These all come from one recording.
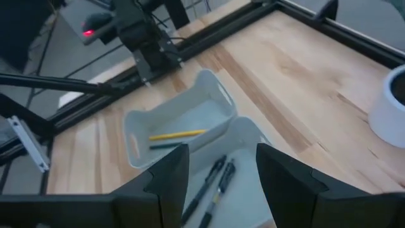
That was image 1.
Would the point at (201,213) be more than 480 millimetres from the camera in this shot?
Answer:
no
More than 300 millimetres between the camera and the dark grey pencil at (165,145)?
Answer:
yes
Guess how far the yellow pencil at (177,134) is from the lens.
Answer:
about 424 millimetres
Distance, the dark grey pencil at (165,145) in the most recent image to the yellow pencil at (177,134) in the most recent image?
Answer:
about 33 millimetres
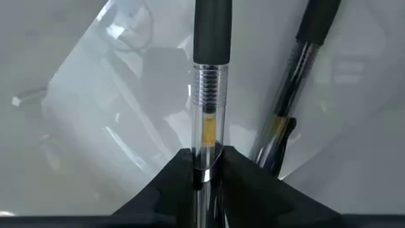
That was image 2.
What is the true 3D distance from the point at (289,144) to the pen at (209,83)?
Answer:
about 67 millimetres
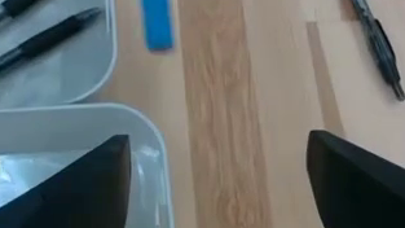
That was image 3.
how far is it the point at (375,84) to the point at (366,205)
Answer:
about 237 millimetres
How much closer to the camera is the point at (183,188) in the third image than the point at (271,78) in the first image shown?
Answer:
184 millimetres
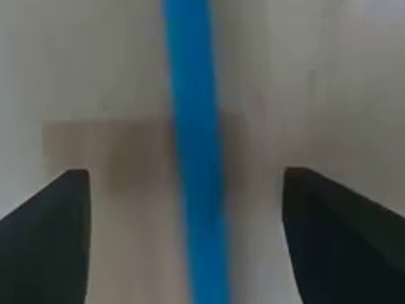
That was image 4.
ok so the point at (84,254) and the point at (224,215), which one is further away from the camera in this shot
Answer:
the point at (224,215)
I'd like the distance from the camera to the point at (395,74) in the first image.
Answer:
about 275 millimetres
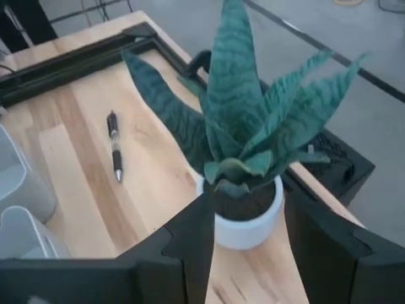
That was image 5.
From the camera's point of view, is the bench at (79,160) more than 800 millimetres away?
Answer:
no
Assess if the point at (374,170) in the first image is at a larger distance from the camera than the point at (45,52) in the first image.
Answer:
no
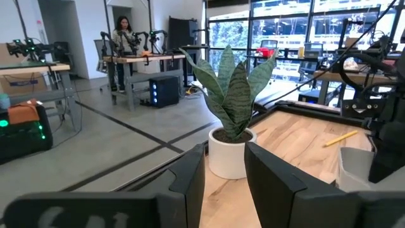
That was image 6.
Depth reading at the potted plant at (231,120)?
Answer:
about 372 millimetres
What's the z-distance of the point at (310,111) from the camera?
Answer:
about 747 millimetres
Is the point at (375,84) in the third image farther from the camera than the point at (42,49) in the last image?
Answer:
no
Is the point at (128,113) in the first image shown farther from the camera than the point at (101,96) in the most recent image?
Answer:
no
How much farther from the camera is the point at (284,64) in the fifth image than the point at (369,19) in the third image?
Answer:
1718 millimetres
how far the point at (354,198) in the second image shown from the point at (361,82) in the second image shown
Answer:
about 49 millimetres
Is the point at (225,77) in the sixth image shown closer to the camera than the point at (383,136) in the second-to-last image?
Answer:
yes
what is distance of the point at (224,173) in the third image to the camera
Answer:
about 265 millimetres
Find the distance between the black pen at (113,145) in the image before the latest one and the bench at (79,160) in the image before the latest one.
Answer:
about 56 millimetres
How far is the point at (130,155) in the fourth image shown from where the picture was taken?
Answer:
about 113 millimetres
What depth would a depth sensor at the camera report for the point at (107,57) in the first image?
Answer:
about 2767 millimetres
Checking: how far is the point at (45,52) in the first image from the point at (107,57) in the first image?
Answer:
about 1809 millimetres
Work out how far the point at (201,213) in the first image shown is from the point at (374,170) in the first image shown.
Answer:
about 256 millimetres
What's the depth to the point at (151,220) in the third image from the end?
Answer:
about 118 millimetres
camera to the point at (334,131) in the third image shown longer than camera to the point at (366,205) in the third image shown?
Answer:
yes
